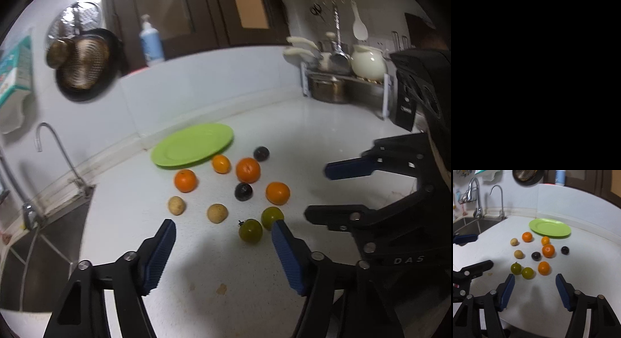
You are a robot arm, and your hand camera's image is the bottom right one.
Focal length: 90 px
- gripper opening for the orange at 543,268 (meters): 0.03
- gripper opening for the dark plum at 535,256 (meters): 0.03
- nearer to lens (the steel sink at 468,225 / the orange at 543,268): orange
